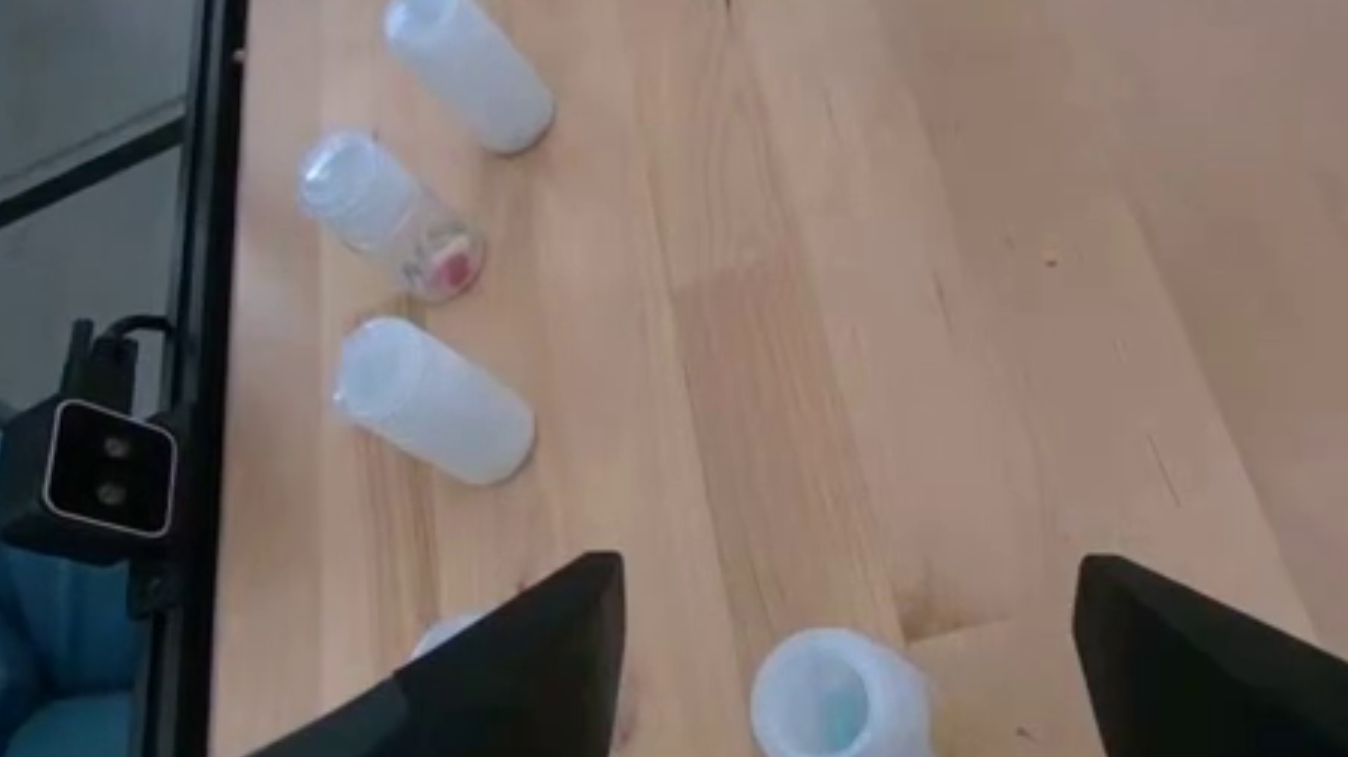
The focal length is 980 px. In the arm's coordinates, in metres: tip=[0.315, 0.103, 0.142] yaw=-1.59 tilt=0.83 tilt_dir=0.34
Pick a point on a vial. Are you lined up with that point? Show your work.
Vial: at (385, 214)
Where the gripper would land if it went straight down: (1040, 727)
Error right in the picture ≈ -0.183 m
Error up in the picture ≈ 0.160 m
Picture right, in the arm's axes = (cos(yaw), sin(yaw)) = (cos(-1.59), sin(-1.59)) = (-0.019, -1.000)
Picture up, in the arm's axes = (-sin(yaw), cos(yaw)) = (1.000, -0.019)
Move = error right × picture right + error up × picture up = -0.183 × (-0.019, -1.000) + 0.160 × (1.000, -0.019) = (0.163, 0.180) m
New position = tip + move = (0.315, 0.103) + (0.163, 0.180) = (0.478, 0.283) m
Length of the move = √(0.163² + 0.180²) = 0.243 m
Lined up (within 0.02 m)? 0.243 ≥ 0.02, so no
